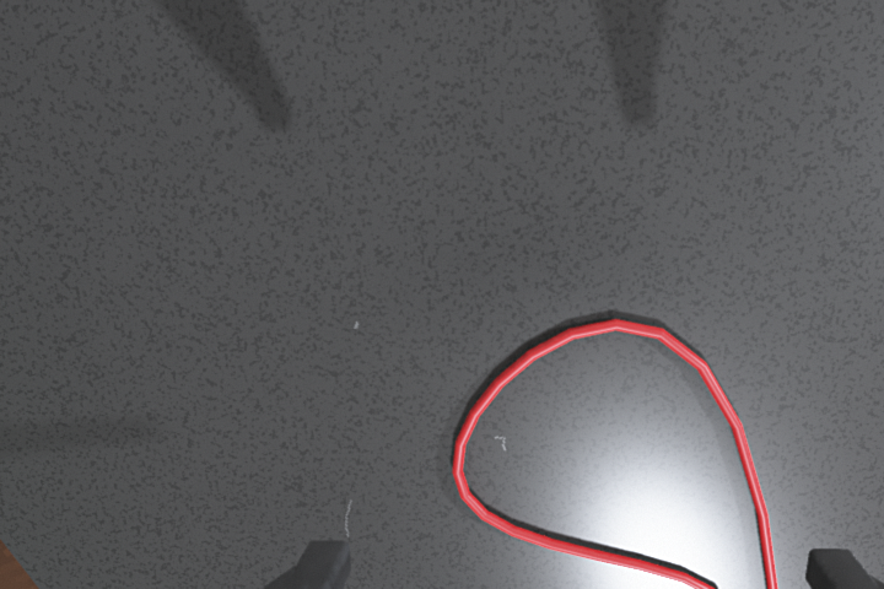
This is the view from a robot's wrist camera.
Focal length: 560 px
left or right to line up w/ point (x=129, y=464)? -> Left.
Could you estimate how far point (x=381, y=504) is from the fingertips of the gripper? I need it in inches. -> 4.4 inches.
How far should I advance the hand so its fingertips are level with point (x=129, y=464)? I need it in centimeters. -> 7.9 centimeters.
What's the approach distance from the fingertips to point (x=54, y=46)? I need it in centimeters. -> 7.4 centimeters.
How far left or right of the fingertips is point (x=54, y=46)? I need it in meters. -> Left: 0.146 meters.
